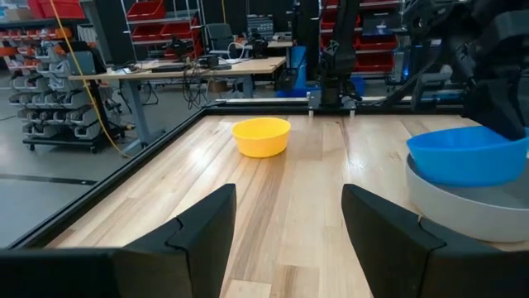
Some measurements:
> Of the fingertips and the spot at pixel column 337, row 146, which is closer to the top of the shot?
The spot at pixel column 337, row 146.
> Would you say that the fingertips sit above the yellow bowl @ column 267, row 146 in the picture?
No.
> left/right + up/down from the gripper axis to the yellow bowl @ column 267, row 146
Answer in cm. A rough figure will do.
Left by 1 cm / down by 11 cm.
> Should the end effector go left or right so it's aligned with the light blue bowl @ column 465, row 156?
Right.
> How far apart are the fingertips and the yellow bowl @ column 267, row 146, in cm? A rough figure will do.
Approximately 41 cm.
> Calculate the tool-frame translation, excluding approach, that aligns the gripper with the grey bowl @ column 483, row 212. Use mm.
Right by 211 mm / down by 95 mm.
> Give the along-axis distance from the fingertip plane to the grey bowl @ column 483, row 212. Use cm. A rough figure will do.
Approximately 14 cm.
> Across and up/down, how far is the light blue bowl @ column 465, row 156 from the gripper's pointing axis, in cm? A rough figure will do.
Right by 19 cm / down by 4 cm.
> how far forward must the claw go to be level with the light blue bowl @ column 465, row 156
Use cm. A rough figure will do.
Approximately 16 cm.
